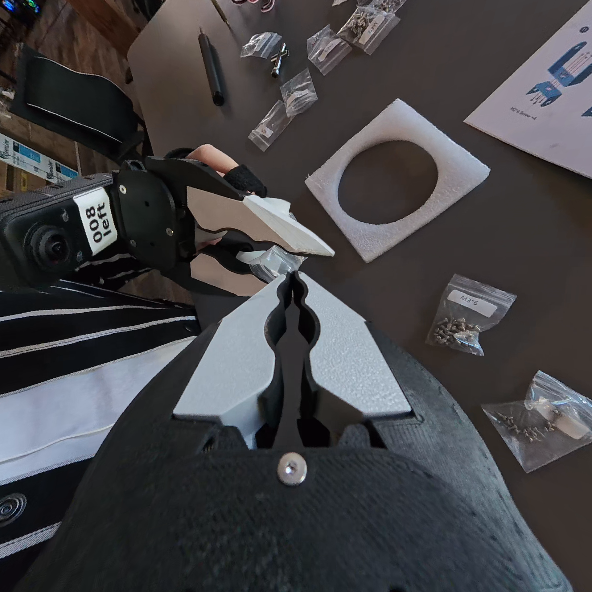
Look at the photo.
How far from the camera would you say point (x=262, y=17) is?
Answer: 0.370 m
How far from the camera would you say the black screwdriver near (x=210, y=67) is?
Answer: 0.380 m
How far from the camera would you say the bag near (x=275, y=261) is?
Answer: 0.158 m
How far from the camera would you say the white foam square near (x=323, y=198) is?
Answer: 0.255 m
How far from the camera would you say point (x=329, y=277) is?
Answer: 0.250 m
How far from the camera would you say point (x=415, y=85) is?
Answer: 0.247 m
